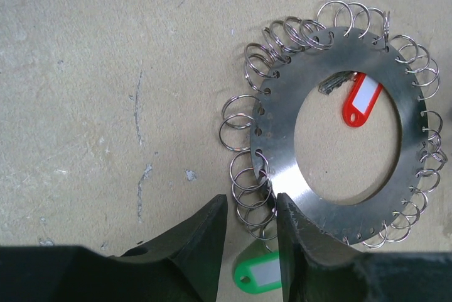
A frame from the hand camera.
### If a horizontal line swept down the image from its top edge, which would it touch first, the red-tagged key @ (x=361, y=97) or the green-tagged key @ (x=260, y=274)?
The red-tagged key

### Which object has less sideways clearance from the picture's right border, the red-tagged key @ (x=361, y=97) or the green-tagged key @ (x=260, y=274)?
The red-tagged key

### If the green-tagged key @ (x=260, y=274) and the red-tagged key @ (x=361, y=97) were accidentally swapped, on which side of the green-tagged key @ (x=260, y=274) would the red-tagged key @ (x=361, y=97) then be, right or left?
Left

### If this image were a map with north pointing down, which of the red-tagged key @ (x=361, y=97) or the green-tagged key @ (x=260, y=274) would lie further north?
The green-tagged key

